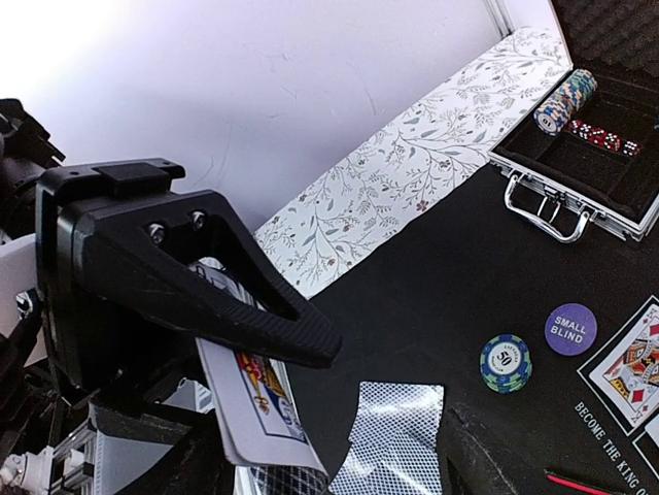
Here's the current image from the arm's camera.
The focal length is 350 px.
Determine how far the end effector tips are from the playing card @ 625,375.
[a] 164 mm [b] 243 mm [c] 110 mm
[b] 243 mm
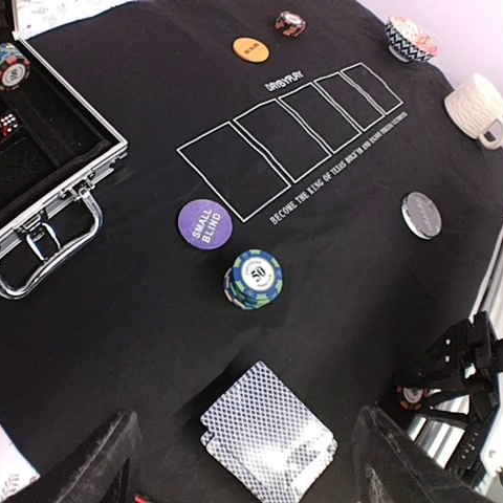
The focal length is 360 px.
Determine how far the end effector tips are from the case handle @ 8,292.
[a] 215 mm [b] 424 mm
[a] 215 mm
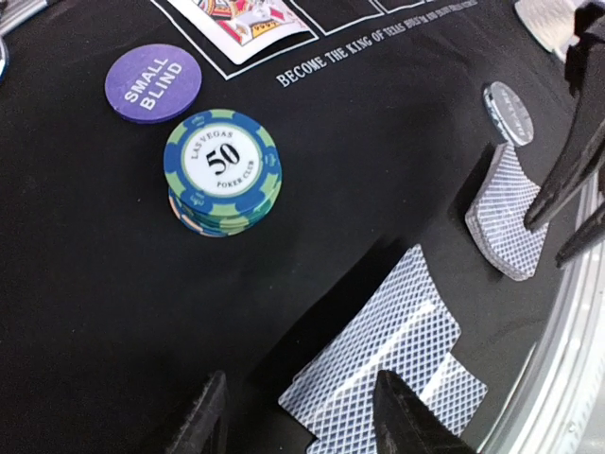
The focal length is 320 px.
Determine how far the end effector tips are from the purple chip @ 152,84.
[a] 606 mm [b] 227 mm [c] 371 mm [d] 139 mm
[d] 139 mm
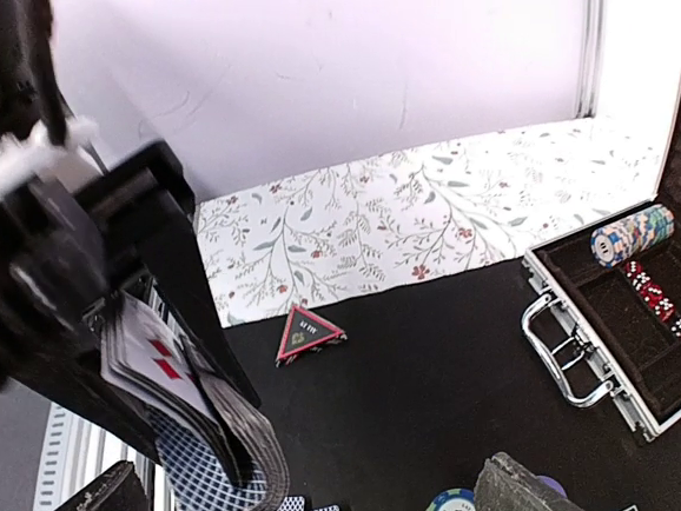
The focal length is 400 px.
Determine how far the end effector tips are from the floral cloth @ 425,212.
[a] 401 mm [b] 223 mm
[a] 401 mm
